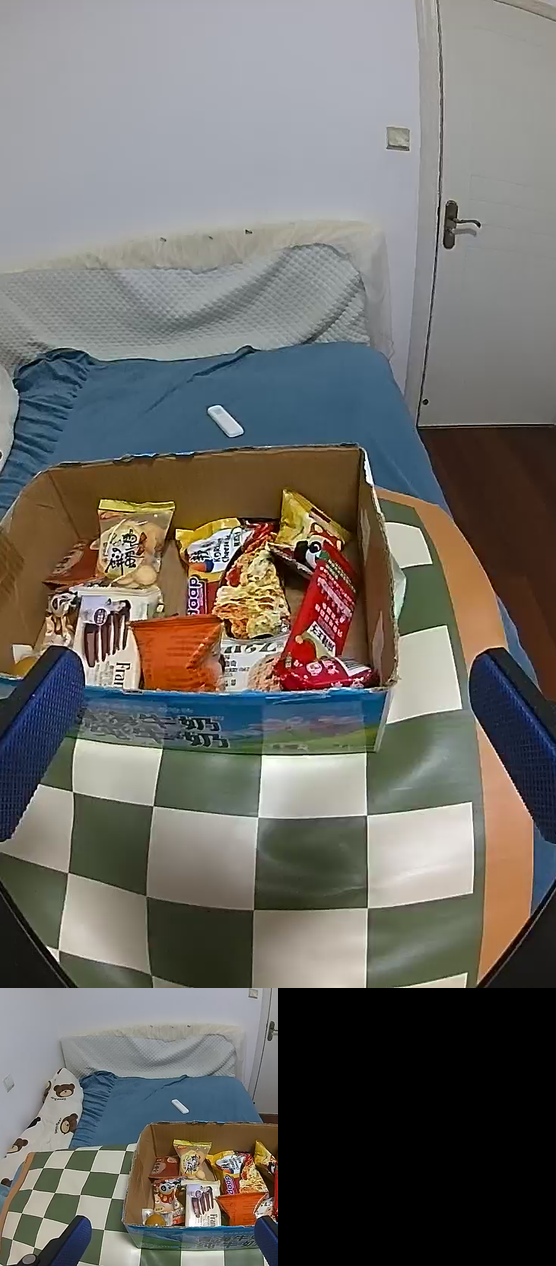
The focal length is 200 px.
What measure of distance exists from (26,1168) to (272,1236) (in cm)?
64.0

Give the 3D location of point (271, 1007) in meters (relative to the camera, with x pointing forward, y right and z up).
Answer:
(1.167, 1.004, 1.045)

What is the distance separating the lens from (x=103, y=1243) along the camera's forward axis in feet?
1.09

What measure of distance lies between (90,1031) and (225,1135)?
147.4 cm

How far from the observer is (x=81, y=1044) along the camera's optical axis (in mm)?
1515

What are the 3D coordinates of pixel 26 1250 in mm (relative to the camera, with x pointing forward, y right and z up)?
(339, -270, -260)

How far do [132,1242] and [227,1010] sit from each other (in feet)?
5.39

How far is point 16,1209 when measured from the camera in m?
0.43

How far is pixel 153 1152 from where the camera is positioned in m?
0.47

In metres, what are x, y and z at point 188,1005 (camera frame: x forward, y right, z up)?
(1.301, 0.336, 0.953)

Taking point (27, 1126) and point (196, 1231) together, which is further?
point (27, 1126)

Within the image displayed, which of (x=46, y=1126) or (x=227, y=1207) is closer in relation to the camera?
(x=227, y=1207)

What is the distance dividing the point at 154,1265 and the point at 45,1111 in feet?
3.88

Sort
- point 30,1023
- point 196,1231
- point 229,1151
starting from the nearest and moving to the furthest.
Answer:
point 196,1231
point 229,1151
point 30,1023

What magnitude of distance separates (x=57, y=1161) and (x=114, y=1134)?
0.61 meters

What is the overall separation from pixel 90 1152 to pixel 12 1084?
881mm

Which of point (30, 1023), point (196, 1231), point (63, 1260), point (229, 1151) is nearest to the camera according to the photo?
point (63, 1260)

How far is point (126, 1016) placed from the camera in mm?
1408

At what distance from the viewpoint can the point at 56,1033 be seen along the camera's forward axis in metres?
1.45

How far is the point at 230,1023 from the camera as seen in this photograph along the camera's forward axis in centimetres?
134.5

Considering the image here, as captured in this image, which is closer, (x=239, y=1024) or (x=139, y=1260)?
(x=139, y=1260)

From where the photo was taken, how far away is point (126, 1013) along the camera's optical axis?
4.556 ft

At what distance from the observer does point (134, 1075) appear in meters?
1.62
